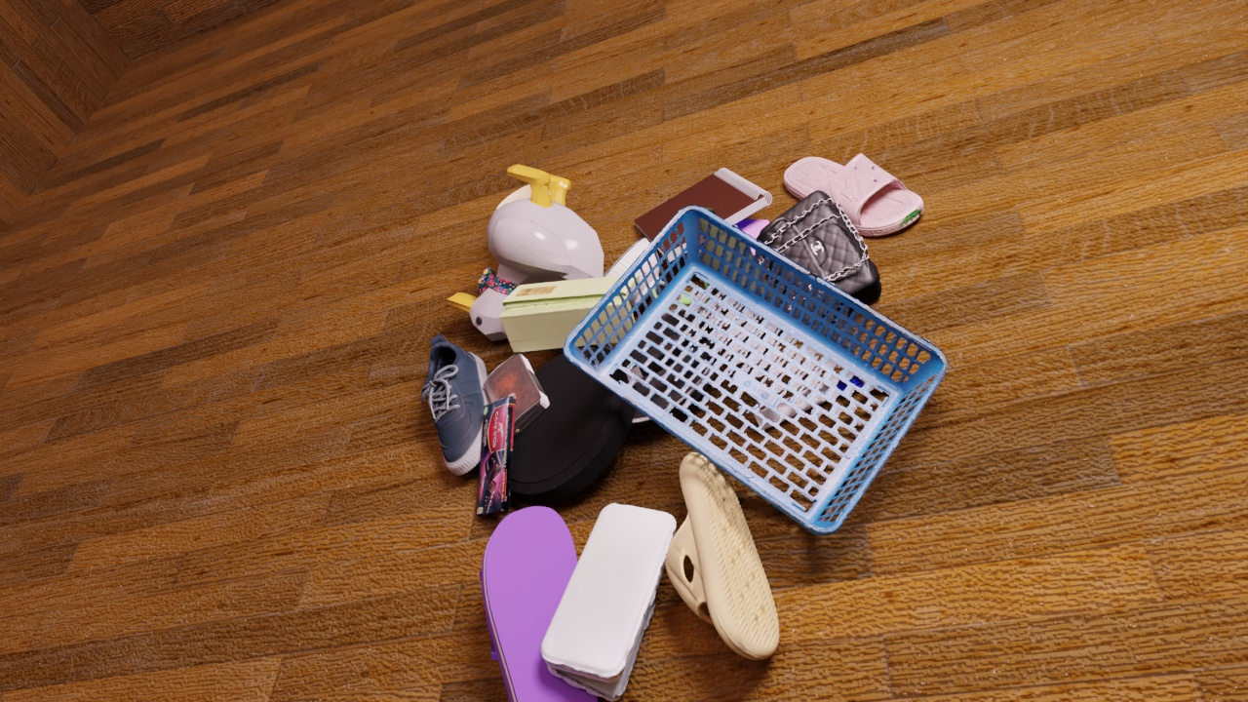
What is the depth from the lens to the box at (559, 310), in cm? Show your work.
Edges: (504, 300), (609, 289)
Actual span parallel to the image plane ~ 14.6 cm
Span in pixels = sqrt((609 - 504)**2 + (300 - 289)**2) = 106 px
Focal length ~ 890 px
Distance = focal length * actual span / span in pixels = 890 * 14.6 / 106 = 122.6 cm
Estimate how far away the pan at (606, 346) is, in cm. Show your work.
Edges: (576, 325), (666, 409)
Actual span parallel to the image plane ~ 17.0 cm
Span in pixels = sqrt((666 - 576)**2 + (409 - 325)**2) = 123 px
Distance = focal length * actual span / span in pixels = 890 * 17.0 / 123 = 123.0 cm
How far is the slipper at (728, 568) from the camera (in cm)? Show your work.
Edges: (688, 453), (765, 659)
Actual span parallel to the image plane ~ 23.6 cm
Span in pixels = sqrt((765 - 688)**2 + (659 - 453)**2) = 220 px
Distance = focal length * actual span / span in pixels = 890 * 23.6 / 220 = 95.5 cm
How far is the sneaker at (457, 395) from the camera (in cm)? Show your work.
Edges: (458, 346), (448, 469)
Actual span parallel to the image plane ~ 17.5 cm
Span in pixels = sqrt((458 - 448)**2 + (469 - 346)**2) = 123 px
Distance = focal length * actual span / span in pixels = 890 * 17.5 / 123 = 126.6 cm
